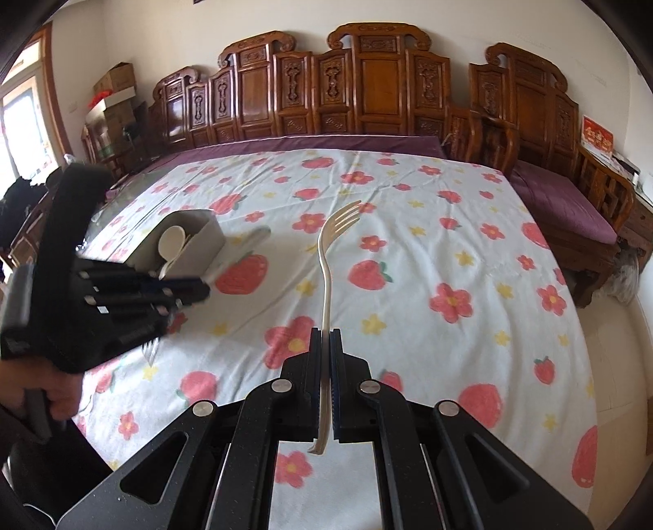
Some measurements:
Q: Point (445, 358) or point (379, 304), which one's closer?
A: Point (445, 358).
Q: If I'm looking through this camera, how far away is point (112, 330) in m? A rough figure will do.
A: 0.10 m.
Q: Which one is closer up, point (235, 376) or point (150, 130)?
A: Point (235, 376).
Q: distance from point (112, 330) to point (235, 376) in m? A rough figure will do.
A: 0.15 m.
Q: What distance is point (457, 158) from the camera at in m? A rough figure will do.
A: 0.77 m.
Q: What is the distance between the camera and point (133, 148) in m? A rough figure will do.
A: 1.27 m.
